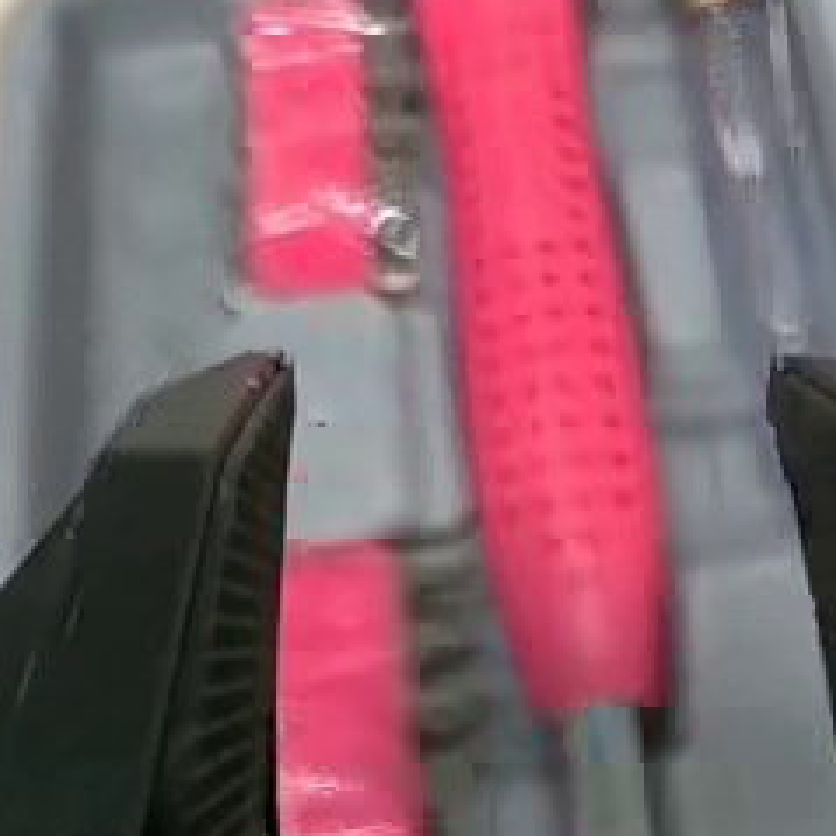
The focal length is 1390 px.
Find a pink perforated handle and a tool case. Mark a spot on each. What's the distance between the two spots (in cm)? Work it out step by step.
Pink perforated handle: pixel (540, 320), depth ~ 16.7 cm
Tool case: pixel (113, 292), depth ~ 19.2 cm
Difference in the image plane ~ 5.7 cm
Depth difference = 19.2 - 16.7 = 2.5 cm
Distance = sqrt(difference in the image plane**2 + depth difference**2) = sqrt(5.7**2 + 2.5**2) = 6.2 cm
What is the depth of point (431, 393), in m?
0.174
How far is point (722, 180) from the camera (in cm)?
18.3
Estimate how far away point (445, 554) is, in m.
0.165
